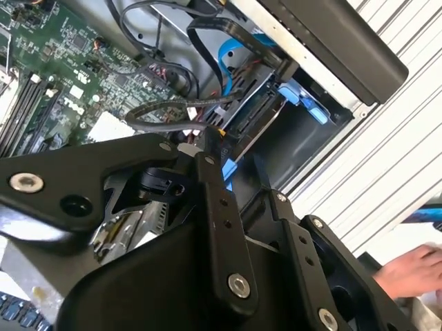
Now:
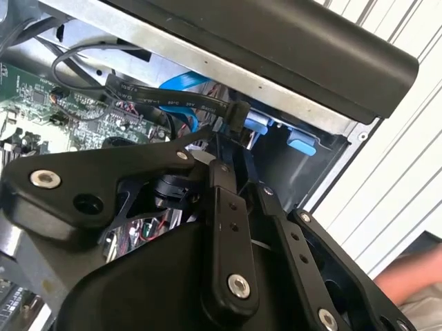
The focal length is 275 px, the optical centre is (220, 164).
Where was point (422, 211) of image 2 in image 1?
[374, 226]
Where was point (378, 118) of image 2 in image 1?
[376, 103]
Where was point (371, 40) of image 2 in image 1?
[383, 47]
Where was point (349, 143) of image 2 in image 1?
[353, 118]
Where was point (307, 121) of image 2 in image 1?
[330, 92]
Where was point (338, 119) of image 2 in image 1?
[350, 96]
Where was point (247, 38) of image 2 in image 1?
[307, 19]
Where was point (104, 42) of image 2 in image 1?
[176, 3]
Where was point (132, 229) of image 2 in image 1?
hidden
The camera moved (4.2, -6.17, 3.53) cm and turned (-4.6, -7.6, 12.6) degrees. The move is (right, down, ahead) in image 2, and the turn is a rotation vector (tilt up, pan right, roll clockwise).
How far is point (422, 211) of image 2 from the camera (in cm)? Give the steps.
In image 1: (374, 226)
Lens distortion: small
With the camera's turn undone = (374, 226) rotated by (4.6, 7.6, -12.6) degrees = (432, 166)
Parallax in y = 166 - 211 = -45 px
Pixels from centre = 166 - 164 = 2 px
Depth = (focal length · move down - pixels from centre · move ahead) / parallax = (275 · (-6.17) - 2 · 3.53) / (-45) = (-1696.75 - 7.06) / (-45) = -1703.81 / (-45) = 37.9 cm
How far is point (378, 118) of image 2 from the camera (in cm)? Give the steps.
In image 1: (376, 103)
Lens distortion: small
With the camera's turn undone = (376, 103) rotated by (4.6, 7.6, -12.6) degrees = (411, 32)
Parallax in y = 32 - 118 = -86 px
Pixels from centre = 32 - 164 = -132 px
Depth = (focal length · move down - pixels from centre · move ahead) / parallax = (275 · (-6.17) - (-132) · 3.53) / (-86) = (-1696.75 - (-465.96)) / (-86) = -1230.79 / (-86) = 14.3 cm
